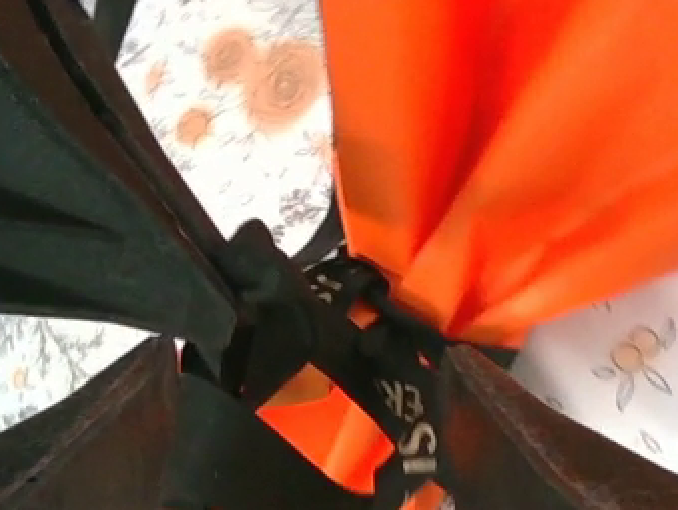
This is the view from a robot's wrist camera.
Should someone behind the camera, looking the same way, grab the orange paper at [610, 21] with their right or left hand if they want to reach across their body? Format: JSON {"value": "left"}
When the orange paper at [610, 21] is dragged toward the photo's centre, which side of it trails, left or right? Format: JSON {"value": "right"}
